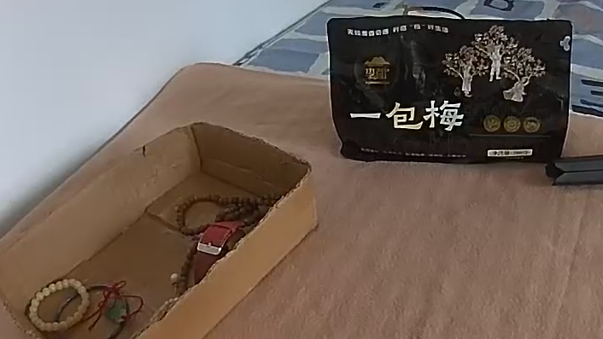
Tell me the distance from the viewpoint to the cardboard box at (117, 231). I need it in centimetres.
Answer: 46
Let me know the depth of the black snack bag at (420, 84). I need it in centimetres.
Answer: 50
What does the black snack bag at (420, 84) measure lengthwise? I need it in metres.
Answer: 0.24
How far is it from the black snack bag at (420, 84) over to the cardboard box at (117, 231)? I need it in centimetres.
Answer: 33
